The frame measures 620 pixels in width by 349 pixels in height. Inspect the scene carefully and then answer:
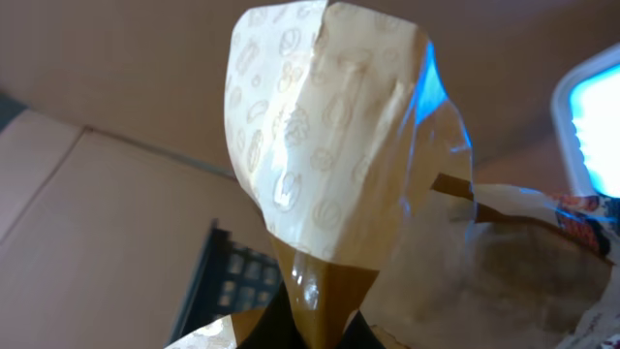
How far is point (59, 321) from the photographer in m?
0.640

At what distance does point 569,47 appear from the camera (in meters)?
0.232

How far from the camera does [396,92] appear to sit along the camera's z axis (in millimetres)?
68

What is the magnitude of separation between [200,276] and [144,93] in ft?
0.956

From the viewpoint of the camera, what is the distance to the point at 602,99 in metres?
0.197

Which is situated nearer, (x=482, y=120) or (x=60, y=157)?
(x=482, y=120)

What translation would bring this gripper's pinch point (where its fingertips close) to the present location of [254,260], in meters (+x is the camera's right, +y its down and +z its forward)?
(-0.072, 0.075, 0.307)

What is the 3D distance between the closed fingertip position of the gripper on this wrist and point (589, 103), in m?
0.228

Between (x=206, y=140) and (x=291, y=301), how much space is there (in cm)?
55.1

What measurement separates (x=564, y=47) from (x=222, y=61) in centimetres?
31.7

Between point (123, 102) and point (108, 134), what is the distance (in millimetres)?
250

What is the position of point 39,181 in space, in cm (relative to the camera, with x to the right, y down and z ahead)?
(-58.5, 1.4, 66.9)

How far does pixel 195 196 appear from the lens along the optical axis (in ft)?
2.606

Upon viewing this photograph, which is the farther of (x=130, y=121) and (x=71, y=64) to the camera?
(x=130, y=121)

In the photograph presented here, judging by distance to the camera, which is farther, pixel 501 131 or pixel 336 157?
pixel 501 131

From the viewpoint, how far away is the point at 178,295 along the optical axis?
2.433ft

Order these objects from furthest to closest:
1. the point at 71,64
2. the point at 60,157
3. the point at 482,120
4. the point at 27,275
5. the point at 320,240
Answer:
the point at 60,157 > the point at 27,275 > the point at 71,64 > the point at 482,120 > the point at 320,240

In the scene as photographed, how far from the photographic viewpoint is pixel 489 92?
0.960ft

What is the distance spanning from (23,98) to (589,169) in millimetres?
860

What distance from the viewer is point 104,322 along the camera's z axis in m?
0.670

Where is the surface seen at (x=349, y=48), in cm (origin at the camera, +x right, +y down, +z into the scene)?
(0.8, -2.8, 6.9)

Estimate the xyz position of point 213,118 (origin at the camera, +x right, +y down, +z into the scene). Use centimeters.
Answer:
(-15.3, -8.8, 49.2)

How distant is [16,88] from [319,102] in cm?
75.5

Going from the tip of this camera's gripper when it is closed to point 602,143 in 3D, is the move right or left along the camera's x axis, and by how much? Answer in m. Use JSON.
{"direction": "right", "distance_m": 0.183}

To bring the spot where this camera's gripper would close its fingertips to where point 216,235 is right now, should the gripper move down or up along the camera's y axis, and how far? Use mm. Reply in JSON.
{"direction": "down", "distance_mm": 39}

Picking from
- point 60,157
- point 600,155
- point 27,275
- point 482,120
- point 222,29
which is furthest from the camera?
point 60,157

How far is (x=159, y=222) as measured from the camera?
29.54 inches
